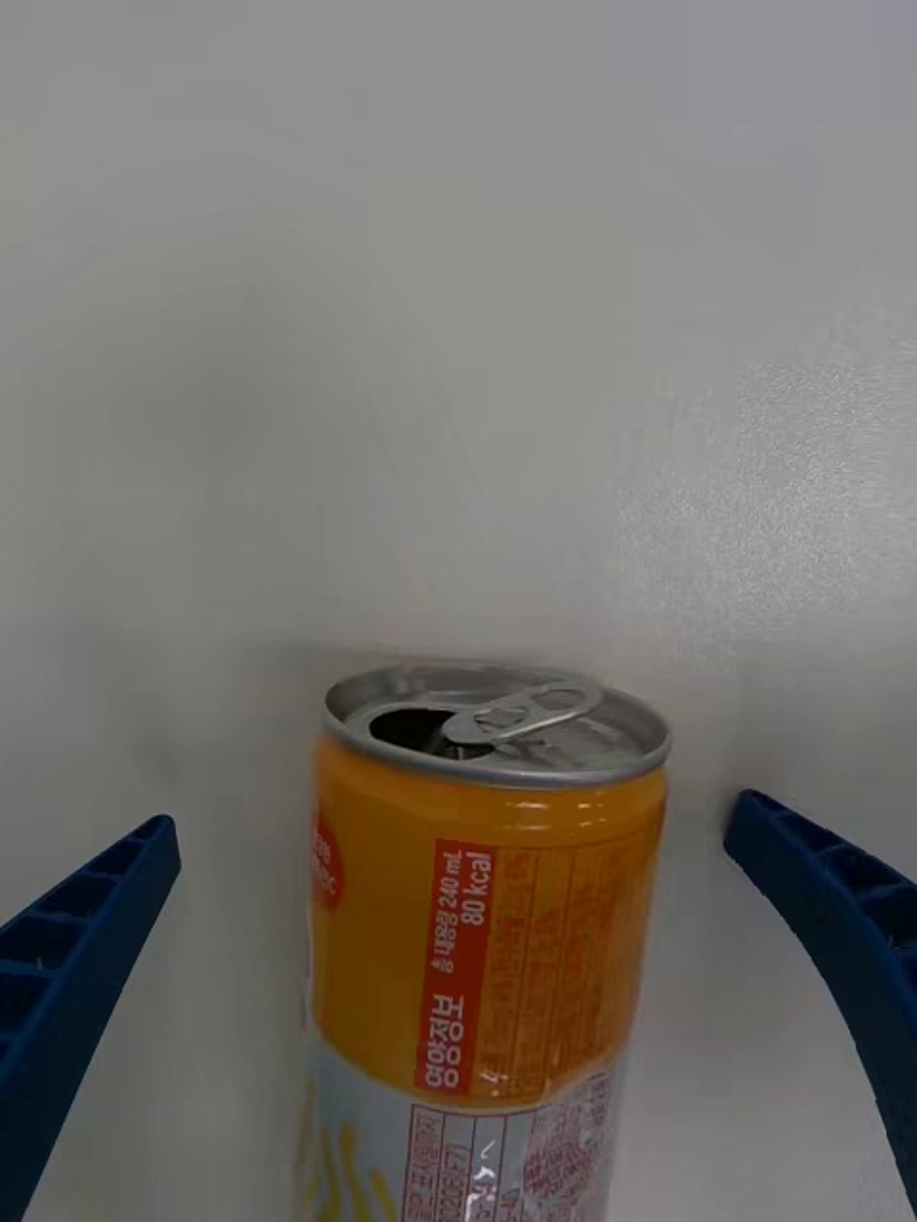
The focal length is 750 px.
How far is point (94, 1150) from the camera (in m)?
0.167
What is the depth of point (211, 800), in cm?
15.1
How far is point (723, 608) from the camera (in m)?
0.134
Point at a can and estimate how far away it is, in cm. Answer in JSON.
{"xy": [482, 888], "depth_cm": 9.1}
